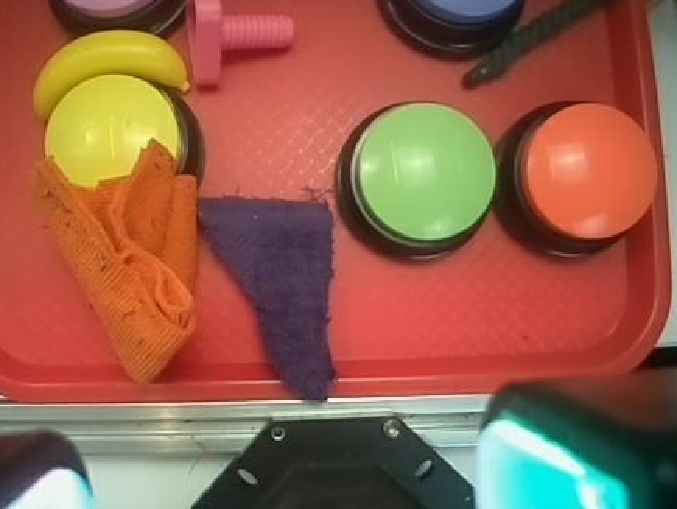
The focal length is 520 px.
### How far does the banana at column 108, row 61 lie from the point of view of this shot, in cm?
26.0 cm.

### Measure the straight-line distance from pixel column 459, row 386 to the banana at column 108, row 61. I need it in cm.
25.6 cm.

### How far away from the viewer does the small dark purple knitted cloth at column 279, row 274 sit, in cm?
27.2 cm.

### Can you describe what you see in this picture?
A red tray holds several round coloured buttons, a toy banana, a pink toy bolt, a dark ropelike object, and orange and purple cloths.

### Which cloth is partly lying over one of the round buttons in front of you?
the orange cloth

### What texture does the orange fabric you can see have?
ribbed, with fine ridges

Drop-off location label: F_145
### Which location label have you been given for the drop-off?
The drop-off location label is F_145.

### In this picture, how far from the camera is pixel column 484, row 186, in cm?
26.9 cm.

